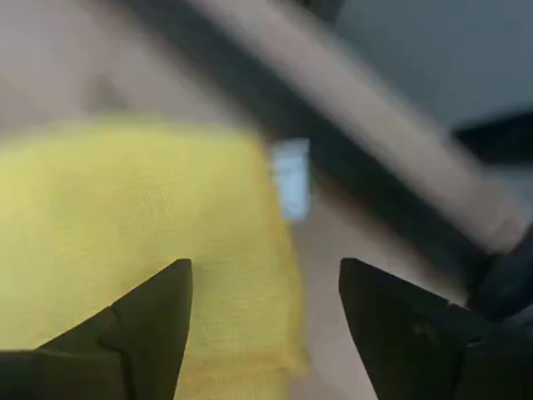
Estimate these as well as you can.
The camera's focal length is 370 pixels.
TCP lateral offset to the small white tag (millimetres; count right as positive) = 19
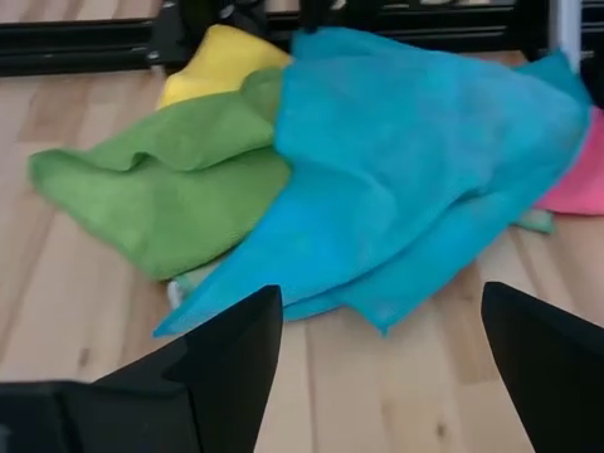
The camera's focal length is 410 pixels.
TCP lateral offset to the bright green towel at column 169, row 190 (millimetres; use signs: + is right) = -141
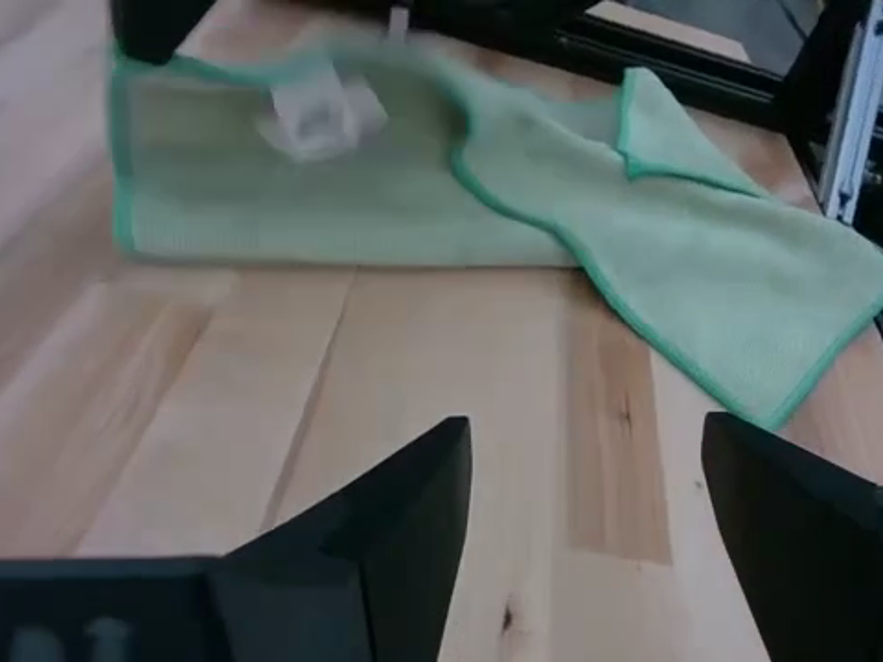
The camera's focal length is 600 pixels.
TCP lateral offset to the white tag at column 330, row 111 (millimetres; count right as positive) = -108
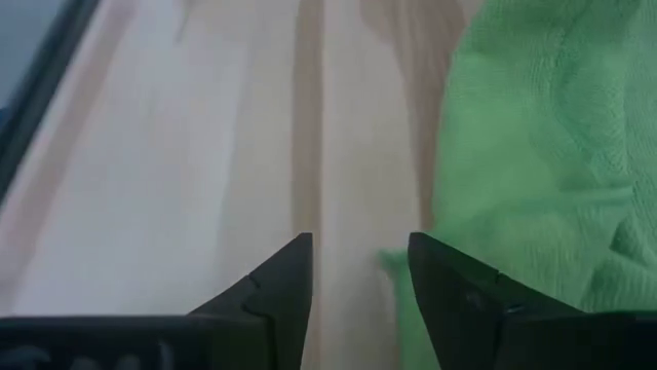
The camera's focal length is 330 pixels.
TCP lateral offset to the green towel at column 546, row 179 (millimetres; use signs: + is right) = 80
